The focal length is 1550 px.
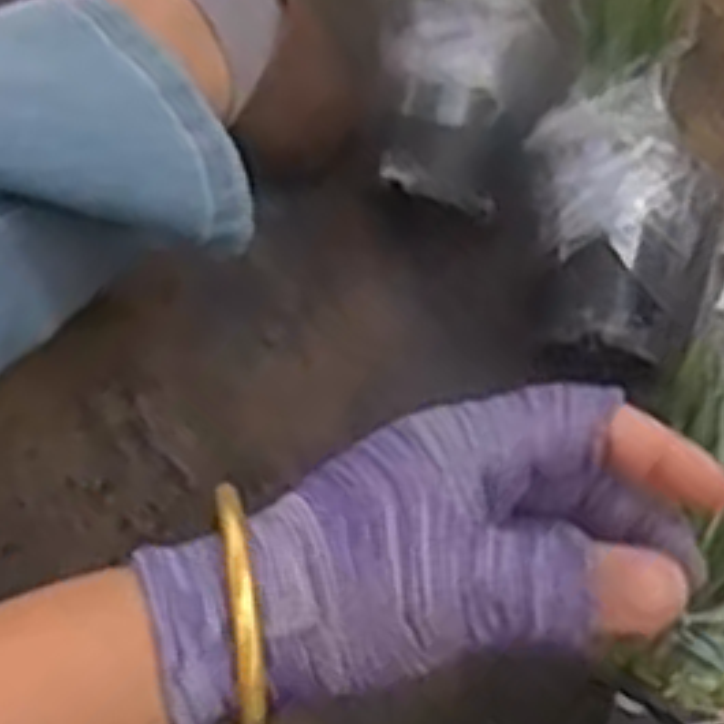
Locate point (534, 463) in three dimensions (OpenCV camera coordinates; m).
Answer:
(0.047, 0.027, 0.418)

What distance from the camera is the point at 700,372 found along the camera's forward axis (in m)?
0.69

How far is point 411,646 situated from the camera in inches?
15.03

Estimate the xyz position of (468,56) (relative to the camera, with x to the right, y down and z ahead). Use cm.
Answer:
(5.2, -14.7, 74.8)

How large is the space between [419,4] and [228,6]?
0.09 m

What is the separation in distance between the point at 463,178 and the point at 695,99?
13.9cm

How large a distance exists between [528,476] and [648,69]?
37.0 centimetres

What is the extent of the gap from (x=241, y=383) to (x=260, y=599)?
41.3 centimetres

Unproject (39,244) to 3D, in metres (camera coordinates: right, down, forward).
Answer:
(-0.130, -0.047, 0.656)

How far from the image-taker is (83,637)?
0.39 metres

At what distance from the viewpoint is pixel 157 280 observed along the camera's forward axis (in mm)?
803

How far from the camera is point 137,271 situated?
800 mm

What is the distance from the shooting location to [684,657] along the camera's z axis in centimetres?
59.9

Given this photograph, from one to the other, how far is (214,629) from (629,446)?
0.12 metres

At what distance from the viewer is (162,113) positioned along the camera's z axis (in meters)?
0.66

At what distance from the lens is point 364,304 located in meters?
0.79

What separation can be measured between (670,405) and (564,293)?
73mm

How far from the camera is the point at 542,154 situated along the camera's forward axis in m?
0.73
